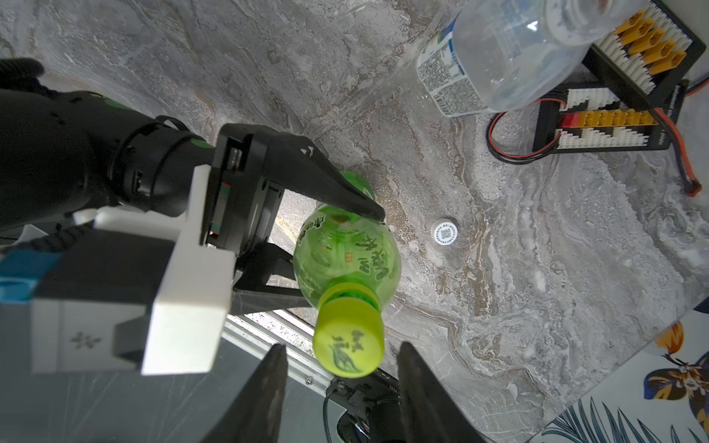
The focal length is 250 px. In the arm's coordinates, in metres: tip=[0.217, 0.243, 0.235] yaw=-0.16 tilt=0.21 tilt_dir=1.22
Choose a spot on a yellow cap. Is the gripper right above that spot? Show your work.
Yellow cap: at (348, 339)
Where the gripper would land: (345, 353)
Offset right in the picture ≈ 0.001 m
Offset up in the picture ≈ 0.006 m
Picture right, in the arm's axes = (cos(yaw), sin(yaw)) = (cos(-0.16), sin(-0.16)) = (0.987, -0.159)
Picture up, in the arm's axes = (-sin(yaw), cos(yaw)) = (0.159, 0.987)
Move = offset right * picture right + offset up * picture up = 0.001 * (0.987, -0.159) + 0.006 * (0.159, 0.987) = (0.002, 0.006) m
Target = tip + move = (0.217, 0.243) + (0.002, 0.006) = (0.219, 0.249) m
Distance to move = sqrt(0.002^2 + 0.006^2) = 0.006 m
Lined up (within 0.02 m)? 0.006 < 0.02, so yes
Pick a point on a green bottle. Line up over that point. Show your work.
Green bottle: at (345, 256)
Where the gripper would land: (345, 353)
Offset right in the picture ≈ 0.001 m
Offset up in the picture ≈ 0.023 m
Picture right, in the arm's axes = (cos(yaw), sin(yaw)) = (cos(-0.16), sin(-0.16)) = (0.987, -0.159)
Picture up, in the arm's axes = (-sin(yaw), cos(yaw)) = (0.159, 0.987)
Move = offset right * picture right + offset up * picture up = 0.001 * (0.987, -0.159) + 0.023 * (0.159, 0.987) = (0.005, 0.023) m
Target = tip + move = (0.217, 0.243) + (0.005, 0.023) = (0.222, 0.266) m
Distance to move = sqrt(0.005^2 + 0.023^2) = 0.024 m
Lined up to begin with (within 0.02 m)? 0.024 >= 0.02, so no
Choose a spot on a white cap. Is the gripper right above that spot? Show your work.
White cap: at (444, 231)
Where the gripper would land: (345, 353)
Offset right in the picture ≈ 0.134 m
Offset up in the picture ≈ -0.022 m, ignoring height (the point only appears above the landing spot because of the viewpoint)
Picture right, in the arm's axes = (cos(yaw), sin(yaw)) = (cos(-0.16), sin(-0.16)) = (0.987, -0.159)
Picture up, in the arm's axes = (-sin(yaw), cos(yaw)) = (0.159, 0.987)
Move = offset right * picture right + offset up * picture up = 0.134 * (0.987, -0.159) + (-0.022) * (0.159, 0.987) = (0.129, -0.043) m
Target = tip + move = (0.217, 0.243) + (0.129, -0.043) = (0.346, 0.200) m
Distance to move = sqrt(0.129^2 + (-0.043)^2) = 0.136 m
Lined up (within 0.02 m)? 0.136 >= 0.02, so no
